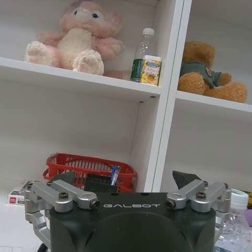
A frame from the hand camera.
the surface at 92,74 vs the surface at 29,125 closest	The surface at 92,74
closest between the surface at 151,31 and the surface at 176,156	The surface at 151,31
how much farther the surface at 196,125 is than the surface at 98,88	22.0 centimeters
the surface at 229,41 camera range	77.1 centimeters
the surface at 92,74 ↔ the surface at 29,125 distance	34.3 centimeters
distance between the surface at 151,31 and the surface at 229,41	35.8 centimeters
